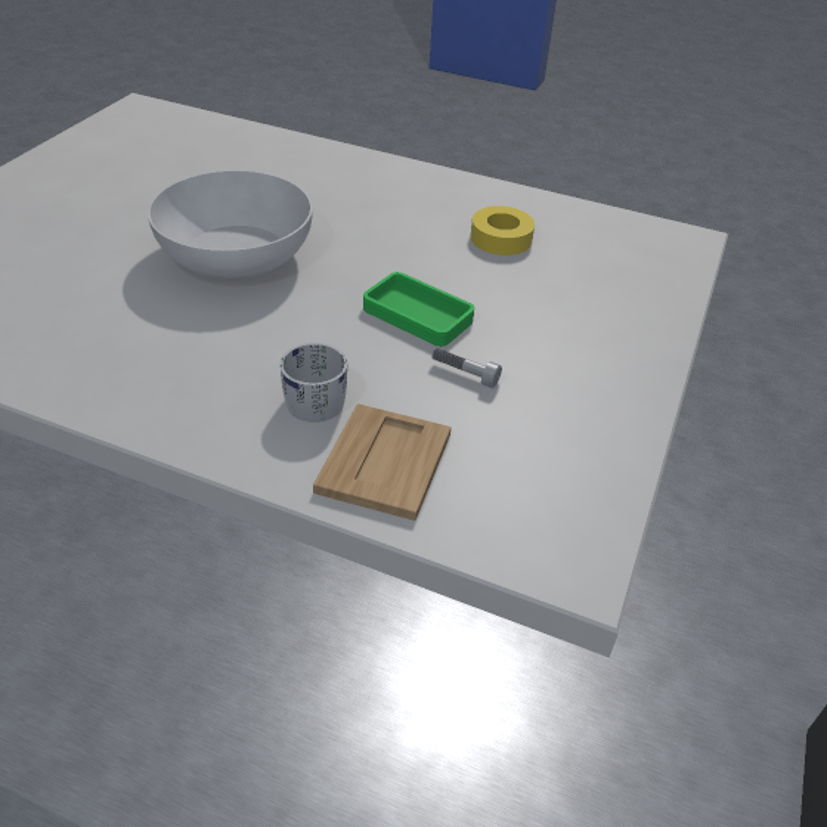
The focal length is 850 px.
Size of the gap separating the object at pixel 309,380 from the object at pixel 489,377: 0.08 m
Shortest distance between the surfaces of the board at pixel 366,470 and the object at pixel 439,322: 0.10 m
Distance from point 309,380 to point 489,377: 0.14 m
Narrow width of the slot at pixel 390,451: 0.03 m
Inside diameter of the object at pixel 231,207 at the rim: 0.14 m
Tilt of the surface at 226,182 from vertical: 10°
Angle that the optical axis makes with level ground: 42°
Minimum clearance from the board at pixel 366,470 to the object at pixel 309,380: 0.01 m
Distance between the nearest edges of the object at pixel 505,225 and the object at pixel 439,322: 0.10 m
